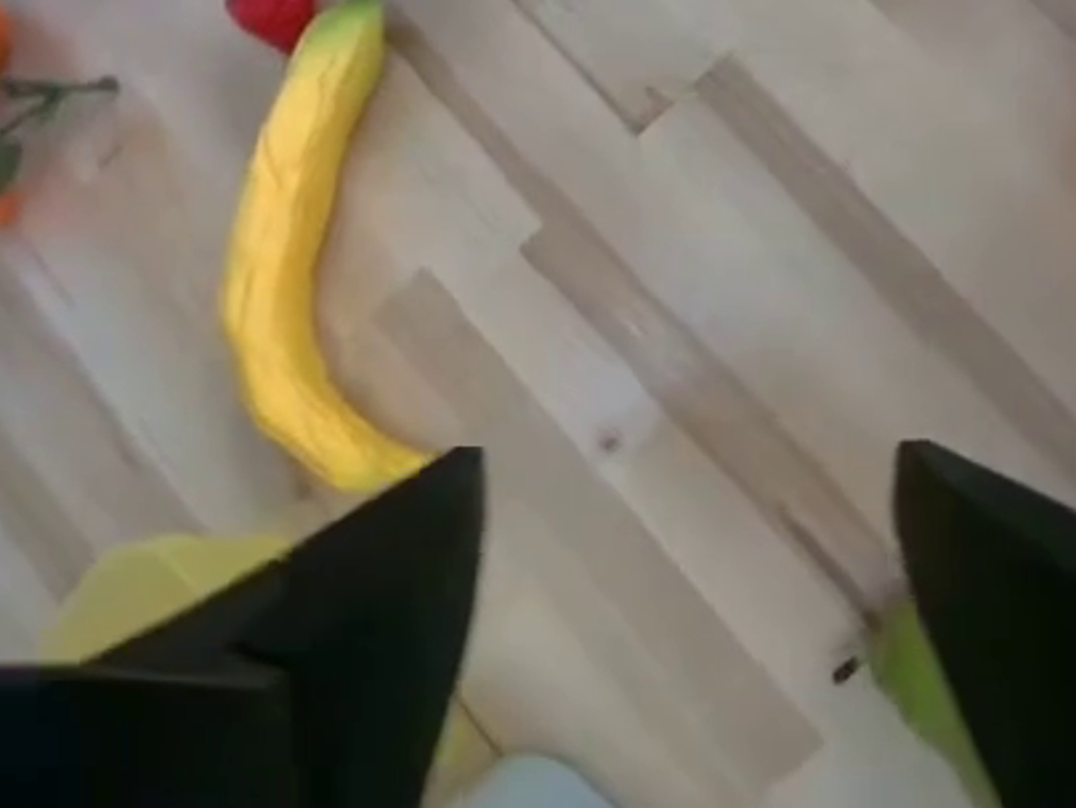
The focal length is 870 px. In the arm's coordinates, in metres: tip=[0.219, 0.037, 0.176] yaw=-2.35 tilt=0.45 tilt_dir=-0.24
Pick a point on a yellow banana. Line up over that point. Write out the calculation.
Yellow banana: pixel (288, 245)
Going straight down, the gripper lands at: (792, 414)
Error right in the image ≈ -0.169 m
Error up in the image ≈ 0.057 m
Image right, in the arm's axes = (cos(yaw), sin(yaw)) = (cos(-2.35), sin(-2.35)) = (-0.703, -0.711)
Image up, in the arm's axes = (-sin(yaw), cos(yaw)) = (0.711, -0.703)
Move = error right · image right + error up · image up = -0.169 · (-0.703, -0.711) + 0.057 · (0.711, -0.703) = (0.159, 0.080) m
Goal = tip + move = (0.219, 0.037) + (0.159, 0.080) = (0.378, 0.117) m
Distance to move = √(0.159² + 0.080²) = 0.178 m
Lined up before moving (within 0.02 m)? 0.178 ≥ 0.02, so no
